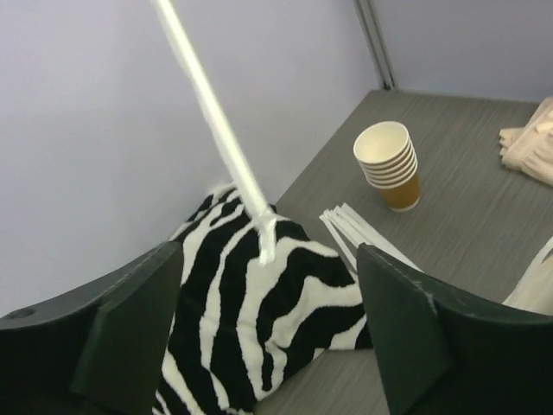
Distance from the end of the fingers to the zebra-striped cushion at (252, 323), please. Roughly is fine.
36 cm.

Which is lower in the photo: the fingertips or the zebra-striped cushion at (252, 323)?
The zebra-striped cushion at (252, 323).

